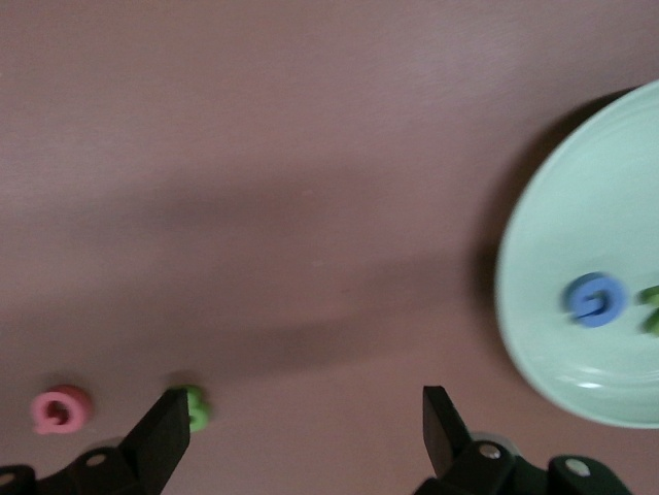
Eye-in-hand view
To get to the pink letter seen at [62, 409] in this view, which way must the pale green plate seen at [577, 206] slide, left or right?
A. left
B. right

A

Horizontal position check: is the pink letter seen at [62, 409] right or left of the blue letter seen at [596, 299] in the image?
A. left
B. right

A

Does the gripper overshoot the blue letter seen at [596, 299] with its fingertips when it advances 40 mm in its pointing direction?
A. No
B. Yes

A

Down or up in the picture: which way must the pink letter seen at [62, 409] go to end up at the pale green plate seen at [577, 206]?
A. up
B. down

A

